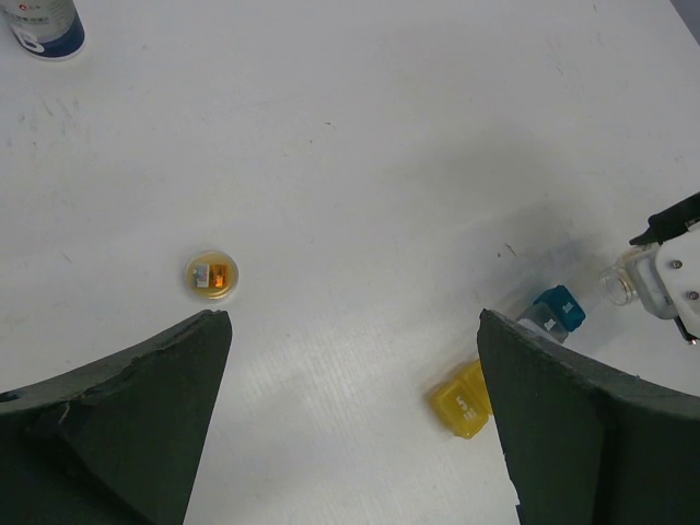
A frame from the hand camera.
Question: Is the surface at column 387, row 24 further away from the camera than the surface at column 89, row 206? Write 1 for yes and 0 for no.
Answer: 1

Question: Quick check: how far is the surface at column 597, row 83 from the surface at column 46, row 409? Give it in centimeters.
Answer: 64.5 cm

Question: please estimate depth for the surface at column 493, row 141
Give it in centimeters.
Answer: 45.9 cm

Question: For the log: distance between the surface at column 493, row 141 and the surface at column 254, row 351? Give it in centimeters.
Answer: 33.0 cm

